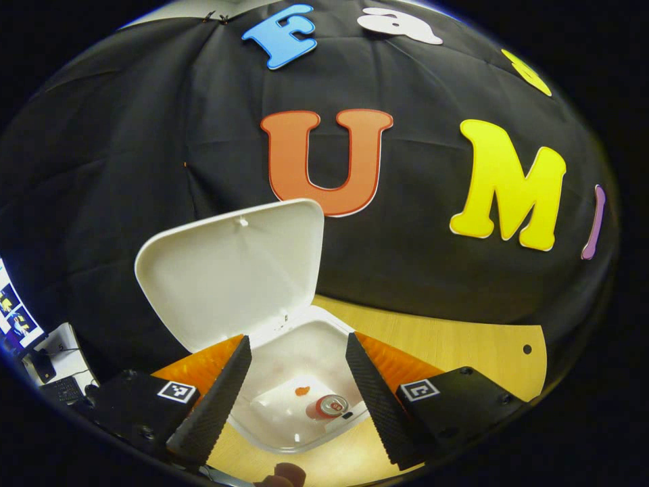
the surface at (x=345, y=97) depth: 0.373 m
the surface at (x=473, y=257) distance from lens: 0.439 m
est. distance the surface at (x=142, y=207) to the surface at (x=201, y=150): 0.261 m
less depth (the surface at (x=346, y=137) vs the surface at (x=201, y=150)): the surface at (x=346, y=137)
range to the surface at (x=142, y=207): 0.457 m
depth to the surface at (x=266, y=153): 0.472 m
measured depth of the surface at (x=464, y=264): 0.453 m
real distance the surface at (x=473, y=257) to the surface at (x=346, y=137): 0.431 m
